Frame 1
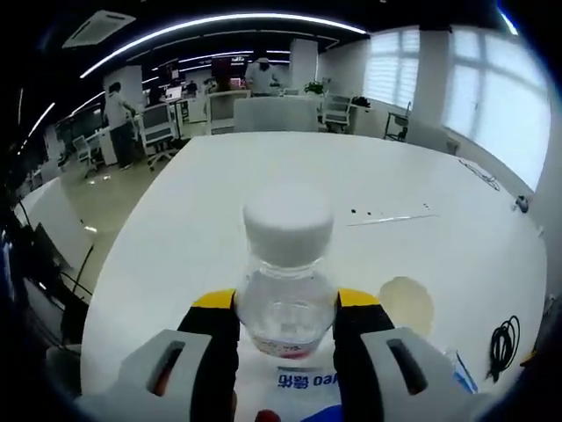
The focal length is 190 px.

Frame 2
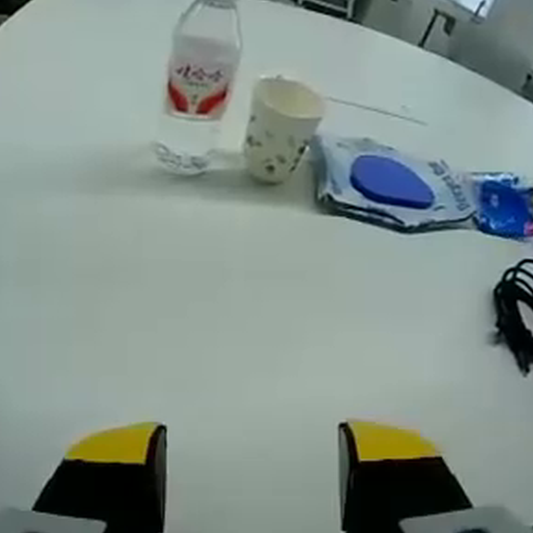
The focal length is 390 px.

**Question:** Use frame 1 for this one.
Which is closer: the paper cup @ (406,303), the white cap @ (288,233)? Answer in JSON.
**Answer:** {"answer": "white cap"}

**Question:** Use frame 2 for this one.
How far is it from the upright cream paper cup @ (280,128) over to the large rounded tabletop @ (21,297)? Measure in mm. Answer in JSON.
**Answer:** {"answer_mm": 232}

